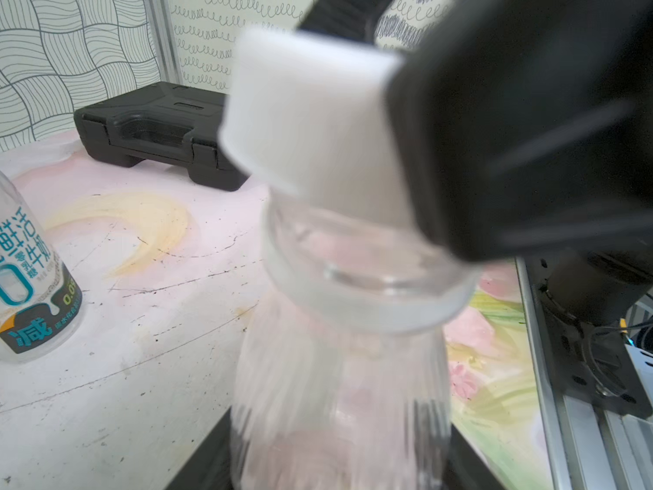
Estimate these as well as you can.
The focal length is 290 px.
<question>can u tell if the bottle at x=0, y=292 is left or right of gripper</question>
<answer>I'd say left.</answer>
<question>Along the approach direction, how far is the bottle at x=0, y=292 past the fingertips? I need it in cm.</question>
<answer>8.8 cm or so.</answer>
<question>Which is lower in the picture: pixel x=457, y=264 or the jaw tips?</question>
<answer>The jaw tips are lower in the picture.</answer>
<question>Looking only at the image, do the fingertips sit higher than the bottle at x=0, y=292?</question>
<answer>No.</answer>
